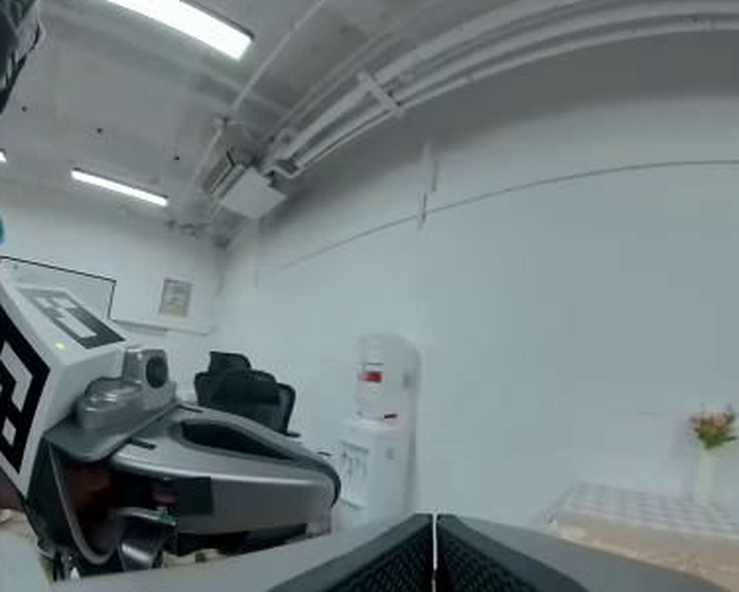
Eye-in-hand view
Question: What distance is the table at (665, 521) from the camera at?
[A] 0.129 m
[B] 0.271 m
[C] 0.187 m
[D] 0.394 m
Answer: D

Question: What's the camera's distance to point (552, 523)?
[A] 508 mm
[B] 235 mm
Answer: A

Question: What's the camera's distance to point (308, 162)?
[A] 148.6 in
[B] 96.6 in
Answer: B

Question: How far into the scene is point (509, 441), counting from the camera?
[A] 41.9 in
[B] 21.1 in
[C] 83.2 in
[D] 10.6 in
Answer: A

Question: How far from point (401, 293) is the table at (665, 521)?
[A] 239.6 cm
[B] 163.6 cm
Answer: B

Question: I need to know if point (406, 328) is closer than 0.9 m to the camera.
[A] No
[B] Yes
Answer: A

